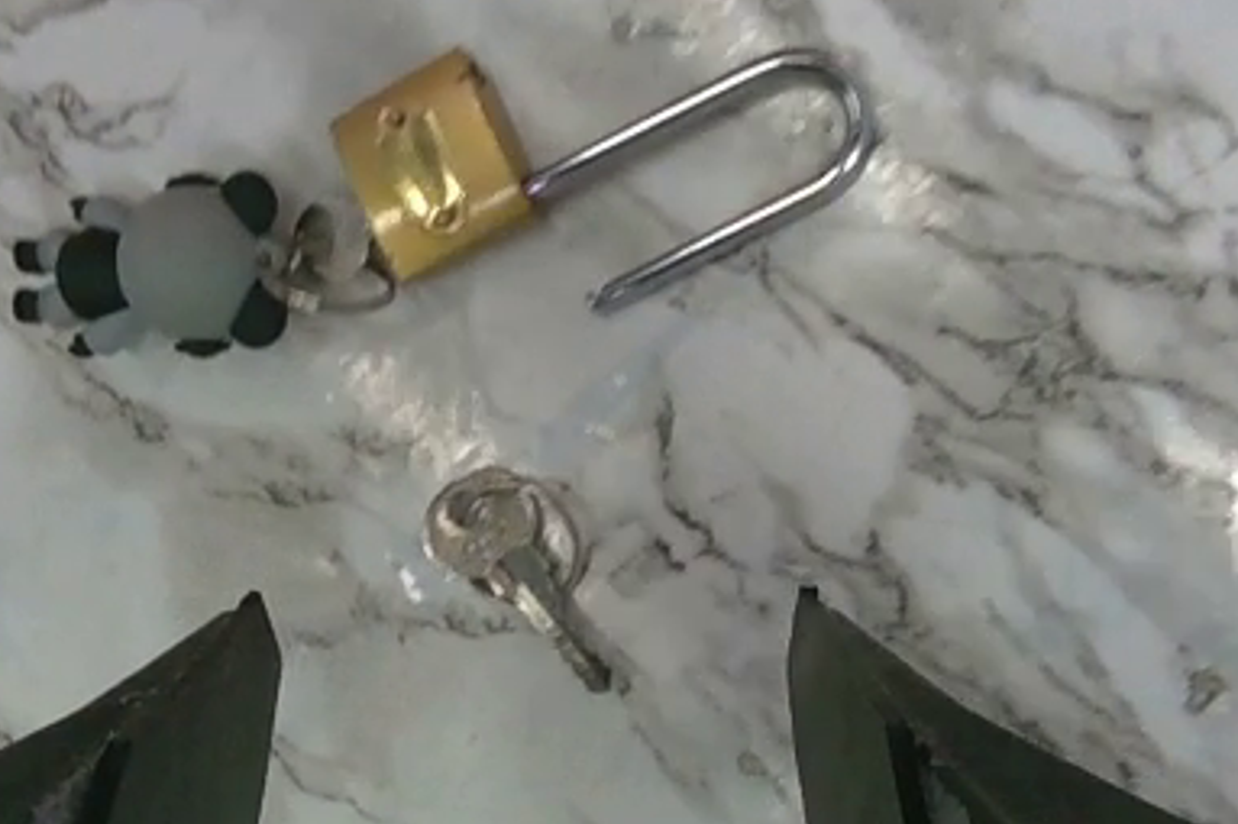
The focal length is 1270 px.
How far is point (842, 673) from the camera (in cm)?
12.2
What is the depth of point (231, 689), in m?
0.131
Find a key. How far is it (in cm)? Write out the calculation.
Position in the image: (502, 534)
Opposite edges: (511, 606), (573, 532)
Apparent size = sqrt((573 - 511)^2 + (606 - 532)^2) = 97 px
Real size: about 1.7 cm
Depth = focal length * real size / apparent size = 1270 * 1.7 / 97 = 22.3 cm
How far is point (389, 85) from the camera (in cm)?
20.7
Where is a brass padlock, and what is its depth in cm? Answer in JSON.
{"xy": [431, 153], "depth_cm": 20.4}
